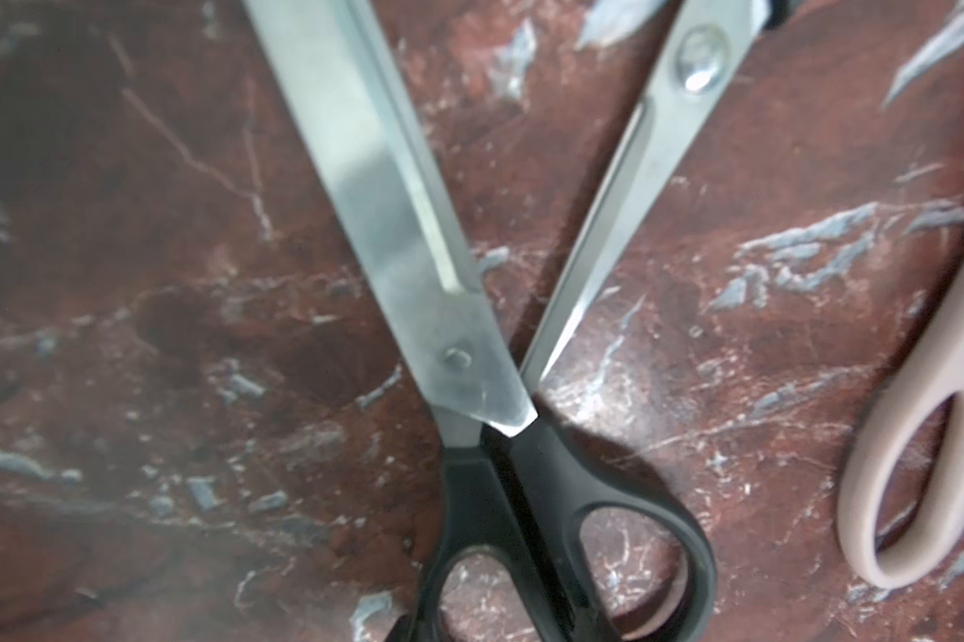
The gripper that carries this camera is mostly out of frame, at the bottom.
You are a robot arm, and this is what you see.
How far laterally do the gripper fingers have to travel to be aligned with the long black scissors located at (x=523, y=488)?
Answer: right: 0.2 inches
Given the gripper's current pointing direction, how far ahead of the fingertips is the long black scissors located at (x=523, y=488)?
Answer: 0.2 inches
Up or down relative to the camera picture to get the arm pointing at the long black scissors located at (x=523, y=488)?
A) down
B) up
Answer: B
